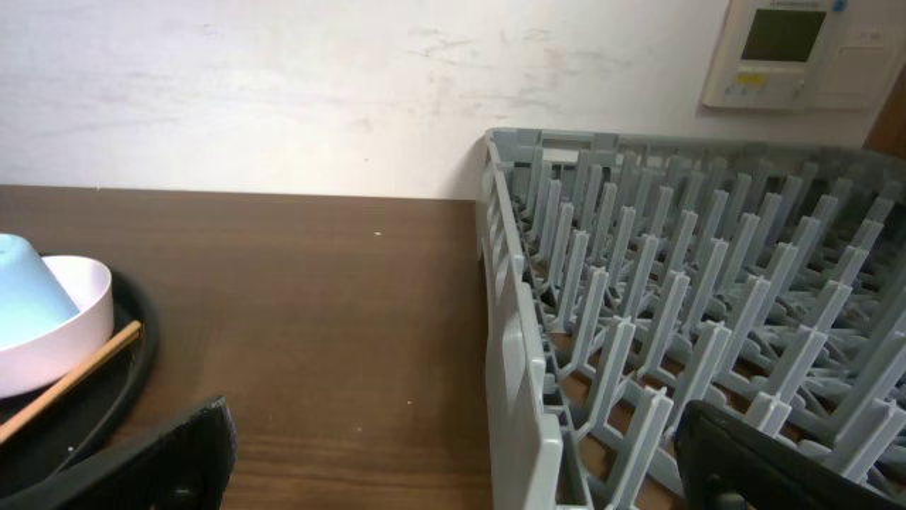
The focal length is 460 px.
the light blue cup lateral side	left
